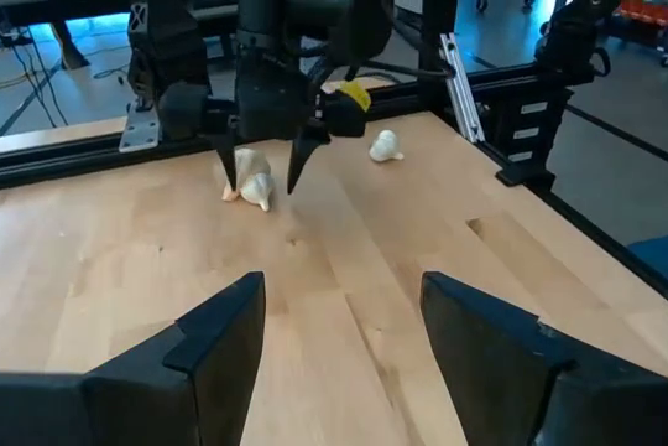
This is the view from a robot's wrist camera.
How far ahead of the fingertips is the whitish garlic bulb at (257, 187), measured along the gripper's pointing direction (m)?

Estimated 0.313 m.

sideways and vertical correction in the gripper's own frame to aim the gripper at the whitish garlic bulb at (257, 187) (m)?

Go 0.065 m to the left and 0.050 m down.

